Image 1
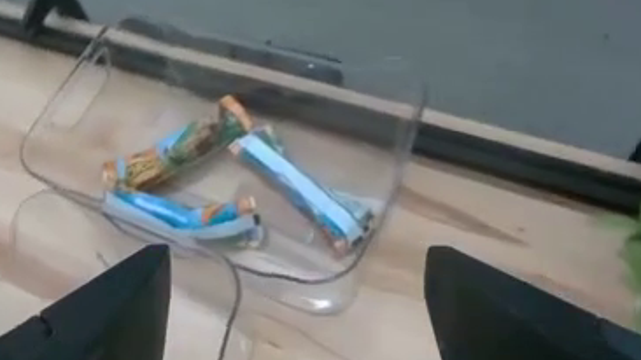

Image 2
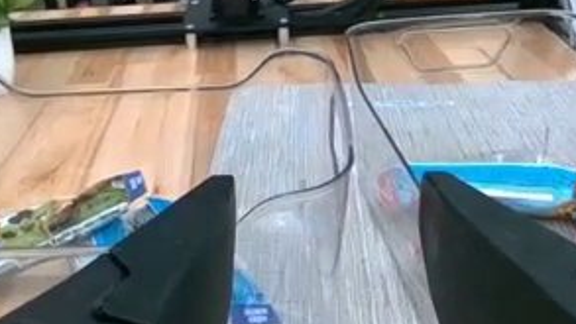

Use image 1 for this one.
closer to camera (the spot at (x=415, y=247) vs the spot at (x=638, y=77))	The spot at (x=415, y=247)
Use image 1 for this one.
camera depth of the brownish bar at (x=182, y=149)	464 millimeters
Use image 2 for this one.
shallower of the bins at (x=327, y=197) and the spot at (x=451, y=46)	The bins at (x=327, y=197)
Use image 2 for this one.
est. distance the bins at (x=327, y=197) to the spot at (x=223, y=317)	347 millimeters
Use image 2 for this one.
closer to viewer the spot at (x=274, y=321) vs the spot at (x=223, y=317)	The spot at (x=223, y=317)
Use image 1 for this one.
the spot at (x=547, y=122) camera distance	1457 millimeters
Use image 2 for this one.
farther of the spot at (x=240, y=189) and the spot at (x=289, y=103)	The spot at (x=289, y=103)
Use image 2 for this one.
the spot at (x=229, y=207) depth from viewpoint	95 millimeters
